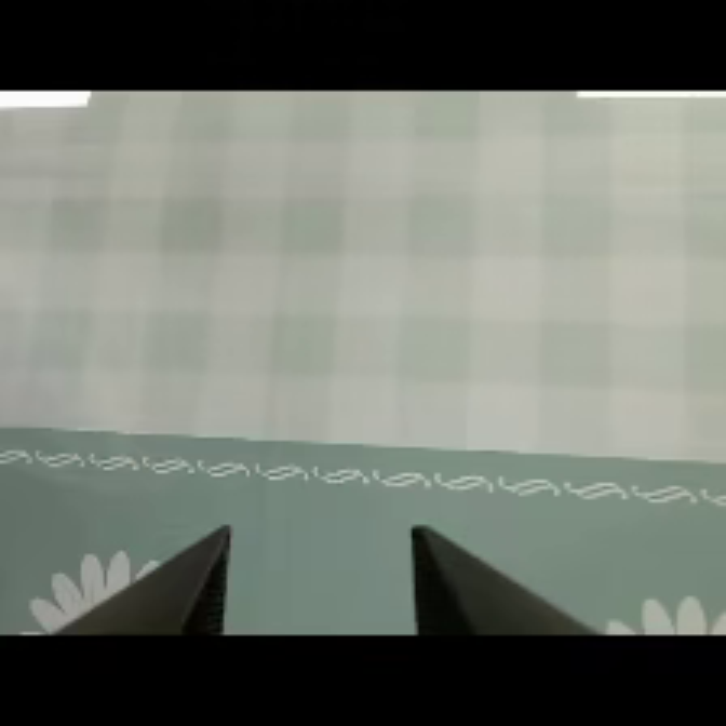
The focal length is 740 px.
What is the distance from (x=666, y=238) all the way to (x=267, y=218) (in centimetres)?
24.0

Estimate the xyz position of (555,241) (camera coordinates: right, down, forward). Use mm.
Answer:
(144, -97, 444)

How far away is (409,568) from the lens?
42.0 centimetres

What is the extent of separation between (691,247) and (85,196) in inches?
15.06

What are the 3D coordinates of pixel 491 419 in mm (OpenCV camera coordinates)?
(102, 9, 430)

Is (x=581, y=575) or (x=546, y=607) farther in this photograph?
(x=581, y=575)

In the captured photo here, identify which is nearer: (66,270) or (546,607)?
(546,607)

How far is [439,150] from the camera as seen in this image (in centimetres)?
46.6

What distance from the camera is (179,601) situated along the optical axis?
0.477 ft

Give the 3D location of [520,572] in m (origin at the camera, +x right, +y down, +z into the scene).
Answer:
(0.113, 0.093, 0.410)

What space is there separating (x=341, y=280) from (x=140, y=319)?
0.433 ft

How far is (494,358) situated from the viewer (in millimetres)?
437

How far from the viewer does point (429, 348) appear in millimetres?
444

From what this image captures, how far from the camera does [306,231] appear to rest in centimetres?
47.2

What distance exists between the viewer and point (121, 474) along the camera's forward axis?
0.459 m

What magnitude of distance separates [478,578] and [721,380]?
322 mm

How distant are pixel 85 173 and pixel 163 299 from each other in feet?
0.361

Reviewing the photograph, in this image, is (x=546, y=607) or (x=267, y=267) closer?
(x=546, y=607)

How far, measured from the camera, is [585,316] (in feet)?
1.419

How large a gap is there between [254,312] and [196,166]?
11.1 centimetres

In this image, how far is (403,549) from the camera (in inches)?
16.66
